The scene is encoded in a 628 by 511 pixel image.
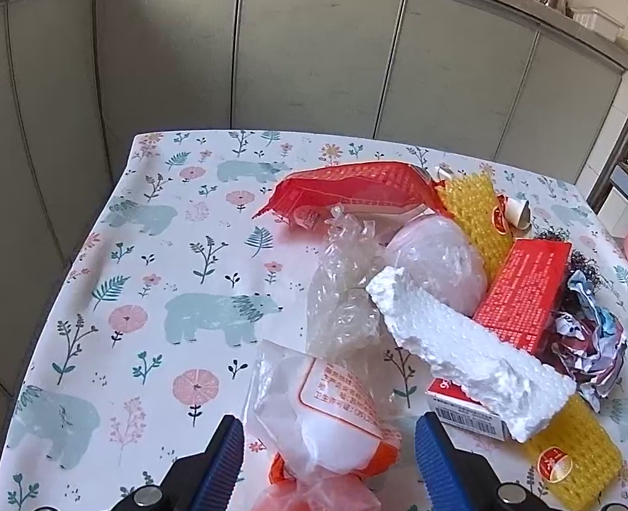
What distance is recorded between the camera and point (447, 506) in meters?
0.07

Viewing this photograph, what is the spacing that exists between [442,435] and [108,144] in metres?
1.12

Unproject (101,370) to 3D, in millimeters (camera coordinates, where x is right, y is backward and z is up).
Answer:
(-109, -166, -53)

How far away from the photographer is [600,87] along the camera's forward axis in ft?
2.87

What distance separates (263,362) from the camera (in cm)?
12.8

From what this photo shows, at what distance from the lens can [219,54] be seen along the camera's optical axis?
2.768 ft

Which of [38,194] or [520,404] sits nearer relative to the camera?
[520,404]

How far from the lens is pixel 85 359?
168mm

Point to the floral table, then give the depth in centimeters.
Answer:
(150, 302), 20.5 centimeters

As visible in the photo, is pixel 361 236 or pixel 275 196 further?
pixel 275 196

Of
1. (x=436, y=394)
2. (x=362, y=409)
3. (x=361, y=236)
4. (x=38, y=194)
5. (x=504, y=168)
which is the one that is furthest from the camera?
(x=38, y=194)

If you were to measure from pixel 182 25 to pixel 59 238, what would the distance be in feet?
1.89

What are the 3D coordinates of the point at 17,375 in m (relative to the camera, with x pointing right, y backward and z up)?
(-0.574, -0.543, -0.193)

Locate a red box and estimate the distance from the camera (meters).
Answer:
(527, 290), 0.188 meters

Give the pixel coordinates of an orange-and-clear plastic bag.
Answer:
(323, 451)

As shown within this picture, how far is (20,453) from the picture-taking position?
4.75 inches

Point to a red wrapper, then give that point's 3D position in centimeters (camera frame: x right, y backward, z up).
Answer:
(354, 191), at (2.3, -22.5, 3.9)

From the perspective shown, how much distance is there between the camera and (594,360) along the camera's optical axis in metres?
0.17

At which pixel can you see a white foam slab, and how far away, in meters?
[465,352], 0.143 meters

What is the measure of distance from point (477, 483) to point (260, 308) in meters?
0.16

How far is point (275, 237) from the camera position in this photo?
0.26 metres

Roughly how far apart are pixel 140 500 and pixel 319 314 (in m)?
0.11
